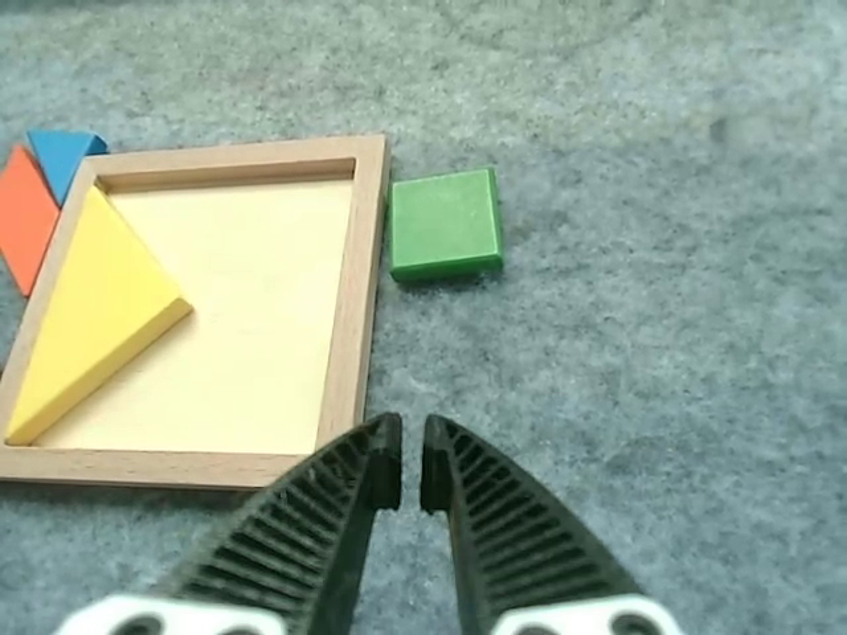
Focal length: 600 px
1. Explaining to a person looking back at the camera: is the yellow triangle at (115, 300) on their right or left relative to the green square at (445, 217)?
Right
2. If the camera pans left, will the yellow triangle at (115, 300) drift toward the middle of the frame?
Yes
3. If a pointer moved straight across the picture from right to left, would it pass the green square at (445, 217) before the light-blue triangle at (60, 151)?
Yes
